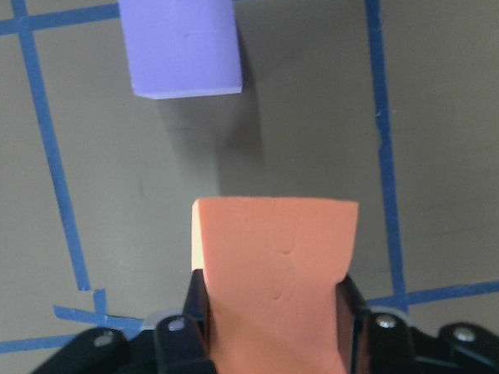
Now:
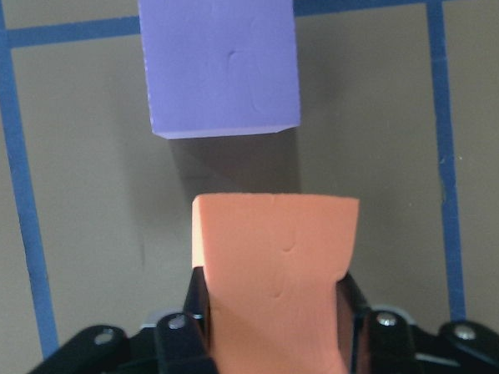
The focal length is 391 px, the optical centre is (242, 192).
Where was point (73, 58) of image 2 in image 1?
[80, 36]
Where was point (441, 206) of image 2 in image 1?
[377, 150]
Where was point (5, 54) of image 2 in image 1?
[29, 35]
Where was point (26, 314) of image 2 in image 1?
[57, 233]
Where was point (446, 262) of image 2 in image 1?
[380, 196]
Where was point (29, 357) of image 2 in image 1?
[61, 265]
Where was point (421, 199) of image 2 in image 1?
[360, 144]
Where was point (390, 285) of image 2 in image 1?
hidden
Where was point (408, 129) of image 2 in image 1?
[349, 87]
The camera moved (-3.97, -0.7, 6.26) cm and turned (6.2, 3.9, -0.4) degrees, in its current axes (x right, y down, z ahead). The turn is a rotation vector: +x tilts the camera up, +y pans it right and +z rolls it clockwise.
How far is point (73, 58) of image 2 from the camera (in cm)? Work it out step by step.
In image 1: (80, 36)
Lens distortion: small
Without the rotation = (80, 36) rotated by (-6.2, -3.9, 0.4) degrees = (56, 78)
Parallax in y = 78 - 58 = 20 px
Pixels from centre = 78 - 192 = -114 px
Depth = (focal length · move down - pixels from centre · move ahead) / parallax = (391 · (-0.7) - (-114) · 6.26) / 20 = (-273.7 - (-713.64)) / 20 = 439.94 / 20 = 22.0 cm
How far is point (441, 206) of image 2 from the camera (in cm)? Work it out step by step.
In image 1: (377, 150)
Lens distortion: small
Without the rotation = (377, 150) rotated by (-6.2, -3.9, 0.4) degrees = (347, 194)
Parallax in x = 347 - 441 = -94 px
Pixels from centre = 347 - 242 = 105 px
Depth = (focal length · move right - pixels from centre · move ahead) / parallax = (391 · (-3.97) - 105 · 6.26) / (-94) = (-1552.27 - 657.3) / (-94) = -2209.57 / (-94) = 23.5 cm
